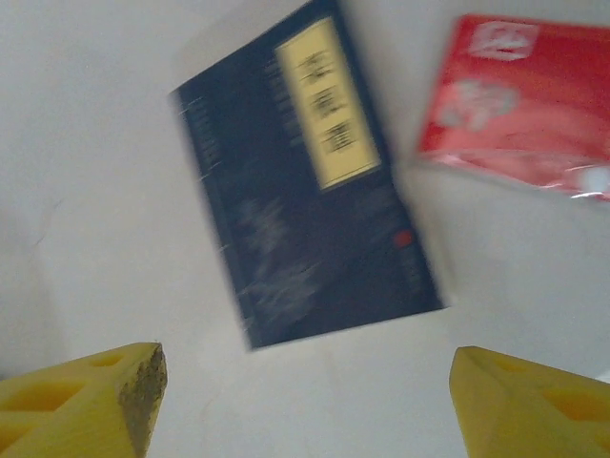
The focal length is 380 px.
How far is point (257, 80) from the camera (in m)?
0.233
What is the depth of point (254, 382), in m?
0.247
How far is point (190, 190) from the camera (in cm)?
26.6
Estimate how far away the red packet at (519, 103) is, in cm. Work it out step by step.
Physical size ≈ 7.9 cm
Opposite edges: (512, 177), (528, 19)
Size in pixels = √((528 - 512)² + (177 - 19)²) = 159 px
Distance from the camera = focal length × physical size / size in pixels = 380 × 7.9 / 159 = 18.9 cm
